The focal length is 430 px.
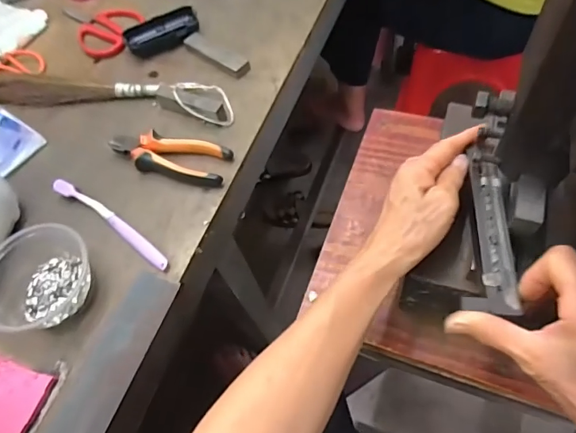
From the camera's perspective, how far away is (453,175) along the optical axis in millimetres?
355

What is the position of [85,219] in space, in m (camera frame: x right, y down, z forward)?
(-0.226, 0.004, 0.482)

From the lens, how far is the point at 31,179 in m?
0.533

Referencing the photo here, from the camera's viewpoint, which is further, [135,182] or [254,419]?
[135,182]

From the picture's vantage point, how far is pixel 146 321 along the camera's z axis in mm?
412

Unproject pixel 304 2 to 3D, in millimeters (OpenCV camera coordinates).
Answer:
(25, -320, 645)

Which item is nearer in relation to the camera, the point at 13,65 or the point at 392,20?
the point at 13,65

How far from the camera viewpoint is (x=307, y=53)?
61.8 cm

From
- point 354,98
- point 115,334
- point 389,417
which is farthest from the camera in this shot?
point 354,98

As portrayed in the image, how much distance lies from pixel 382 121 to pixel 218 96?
214mm

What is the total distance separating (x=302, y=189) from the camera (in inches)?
49.25

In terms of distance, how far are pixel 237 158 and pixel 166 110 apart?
132mm

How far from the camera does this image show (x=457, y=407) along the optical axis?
0.984 m

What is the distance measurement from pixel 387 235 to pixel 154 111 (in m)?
0.382

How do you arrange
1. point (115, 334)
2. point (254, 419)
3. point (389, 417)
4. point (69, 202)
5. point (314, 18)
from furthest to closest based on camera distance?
point (389, 417)
point (314, 18)
point (69, 202)
point (115, 334)
point (254, 419)

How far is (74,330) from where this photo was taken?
0.430 m

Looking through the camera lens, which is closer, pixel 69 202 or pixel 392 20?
pixel 69 202

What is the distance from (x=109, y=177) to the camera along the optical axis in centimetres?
51.8

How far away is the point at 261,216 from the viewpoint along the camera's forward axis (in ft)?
4.314

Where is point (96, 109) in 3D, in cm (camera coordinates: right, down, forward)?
(-25.6, -14.3, 57.6)

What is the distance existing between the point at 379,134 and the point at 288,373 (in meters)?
0.352

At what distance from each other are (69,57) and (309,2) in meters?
0.367

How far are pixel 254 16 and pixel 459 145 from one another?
417 millimetres
